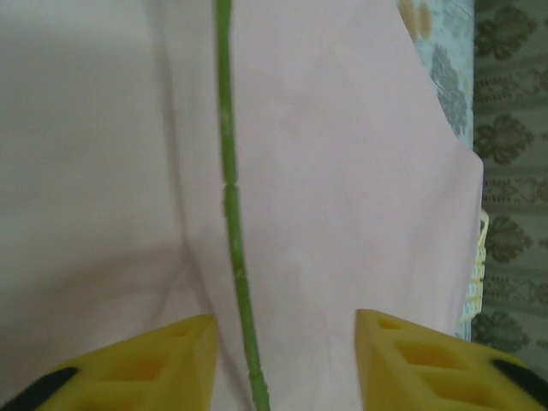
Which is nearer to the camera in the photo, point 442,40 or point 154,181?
point 154,181

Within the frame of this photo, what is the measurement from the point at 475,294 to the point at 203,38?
1.171 ft

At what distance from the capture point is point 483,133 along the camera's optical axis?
1.551ft

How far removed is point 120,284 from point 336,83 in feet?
0.480

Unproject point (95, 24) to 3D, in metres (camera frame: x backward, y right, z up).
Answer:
(-0.094, -0.052, 0.052)

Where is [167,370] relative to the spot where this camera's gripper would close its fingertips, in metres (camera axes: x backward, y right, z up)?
(0.030, -0.023, 0.003)

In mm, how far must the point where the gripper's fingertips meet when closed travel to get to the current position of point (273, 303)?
61

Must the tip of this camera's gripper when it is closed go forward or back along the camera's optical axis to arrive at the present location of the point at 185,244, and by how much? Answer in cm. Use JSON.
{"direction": "forward", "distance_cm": 2.5}

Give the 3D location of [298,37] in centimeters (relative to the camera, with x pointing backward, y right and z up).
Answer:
(-15.8, 1.0, 8.1)

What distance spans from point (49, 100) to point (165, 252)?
0.055m

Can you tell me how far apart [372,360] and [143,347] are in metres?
0.051

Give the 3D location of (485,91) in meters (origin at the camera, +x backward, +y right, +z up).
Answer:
(-0.465, 0.294, 0.162)

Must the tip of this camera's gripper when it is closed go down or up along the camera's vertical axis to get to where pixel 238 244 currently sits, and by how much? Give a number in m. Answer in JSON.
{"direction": "up", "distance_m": 0.019}

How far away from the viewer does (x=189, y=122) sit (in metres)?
0.118

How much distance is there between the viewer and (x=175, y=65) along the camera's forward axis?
0.372 ft

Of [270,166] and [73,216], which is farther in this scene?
[270,166]

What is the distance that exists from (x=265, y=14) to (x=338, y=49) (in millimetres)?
58

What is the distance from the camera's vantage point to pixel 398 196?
24.7 cm

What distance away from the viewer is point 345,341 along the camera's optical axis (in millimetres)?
202

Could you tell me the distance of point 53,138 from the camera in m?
0.087

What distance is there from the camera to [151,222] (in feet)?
0.357

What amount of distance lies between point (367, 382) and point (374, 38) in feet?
0.672

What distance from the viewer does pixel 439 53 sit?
0.316 m

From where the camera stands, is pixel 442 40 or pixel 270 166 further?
pixel 442 40

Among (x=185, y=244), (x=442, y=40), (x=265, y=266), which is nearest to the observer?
(x=185, y=244)

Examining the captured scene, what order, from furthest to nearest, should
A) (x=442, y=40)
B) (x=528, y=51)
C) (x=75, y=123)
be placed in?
(x=528, y=51) > (x=442, y=40) > (x=75, y=123)

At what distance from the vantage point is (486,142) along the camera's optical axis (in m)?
0.471
